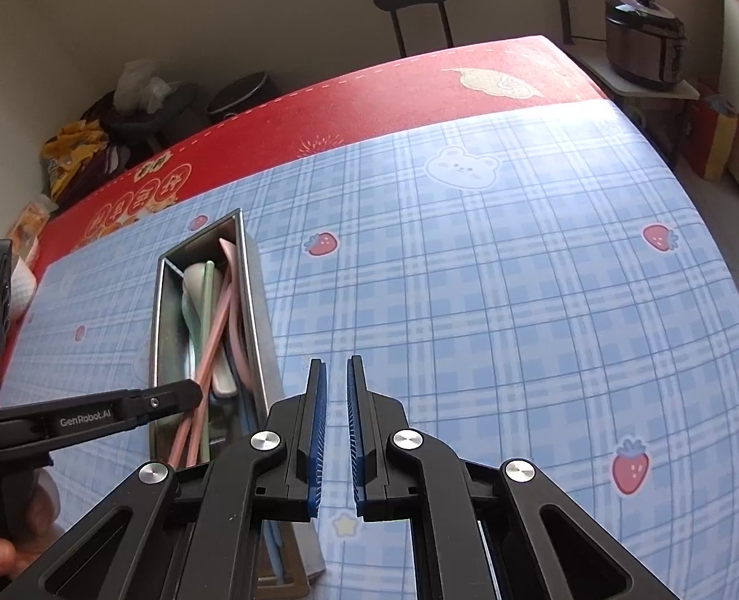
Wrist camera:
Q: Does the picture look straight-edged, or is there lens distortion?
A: There is clear wide-angle distortion, with the table's edges looking curved.
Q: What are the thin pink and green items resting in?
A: They are resting in a long, narrow metal tray on the table.
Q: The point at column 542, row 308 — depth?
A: about 0.203 m
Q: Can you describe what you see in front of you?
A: A table with a blue plaid, strawberry-patterned cover holds a long metal tray of pastel utensils, with black gripper jaws in the foreground and a red covering at the far edge.
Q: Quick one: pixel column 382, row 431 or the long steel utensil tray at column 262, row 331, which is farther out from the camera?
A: the long steel utensil tray at column 262, row 331
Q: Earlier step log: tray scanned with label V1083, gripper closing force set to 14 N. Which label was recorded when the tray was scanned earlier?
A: The tray was scanned with label V1083.
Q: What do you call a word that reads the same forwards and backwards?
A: A palindrome
